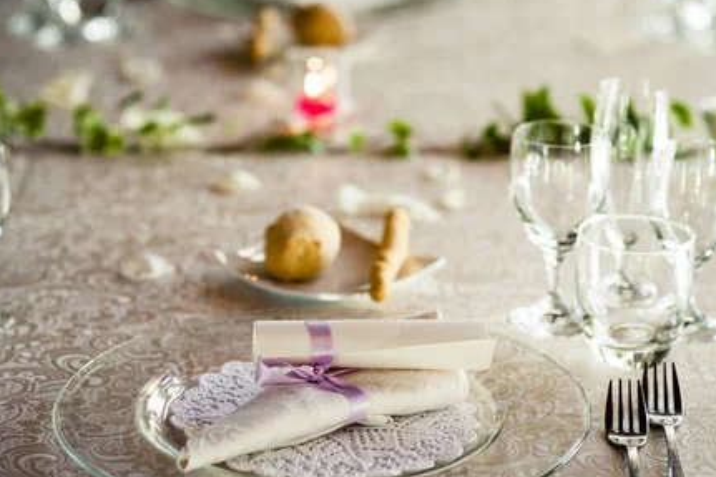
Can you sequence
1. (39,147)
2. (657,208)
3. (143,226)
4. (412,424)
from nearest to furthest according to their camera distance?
(412,424), (657,208), (143,226), (39,147)

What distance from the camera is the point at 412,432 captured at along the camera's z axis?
99 cm

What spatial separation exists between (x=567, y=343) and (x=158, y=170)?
0.78 metres

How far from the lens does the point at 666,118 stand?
1336 millimetres

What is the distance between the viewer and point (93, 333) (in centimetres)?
125

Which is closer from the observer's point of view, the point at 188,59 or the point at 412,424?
the point at 412,424

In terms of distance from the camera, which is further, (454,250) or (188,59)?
(188,59)

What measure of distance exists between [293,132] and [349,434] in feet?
3.25

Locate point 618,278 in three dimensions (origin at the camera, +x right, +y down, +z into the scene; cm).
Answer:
(23, 3, 104)

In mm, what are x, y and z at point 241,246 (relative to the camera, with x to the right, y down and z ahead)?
(-146, 10, 1501)

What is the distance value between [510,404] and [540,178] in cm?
28

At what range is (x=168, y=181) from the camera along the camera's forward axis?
5.68 feet

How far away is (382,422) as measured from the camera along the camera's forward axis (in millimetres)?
994

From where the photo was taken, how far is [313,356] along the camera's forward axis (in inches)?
39.8

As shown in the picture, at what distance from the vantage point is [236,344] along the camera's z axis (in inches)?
45.9

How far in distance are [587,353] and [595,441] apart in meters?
0.19

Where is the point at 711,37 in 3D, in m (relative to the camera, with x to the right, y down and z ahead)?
(0.71, -0.40, 2.40)

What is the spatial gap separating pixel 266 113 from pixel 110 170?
0.34m

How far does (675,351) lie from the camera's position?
1.21 meters

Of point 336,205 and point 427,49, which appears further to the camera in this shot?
point 427,49

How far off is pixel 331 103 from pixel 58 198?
0.50m

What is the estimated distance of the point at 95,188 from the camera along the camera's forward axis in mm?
1702

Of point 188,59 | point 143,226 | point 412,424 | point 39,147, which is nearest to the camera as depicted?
point 412,424
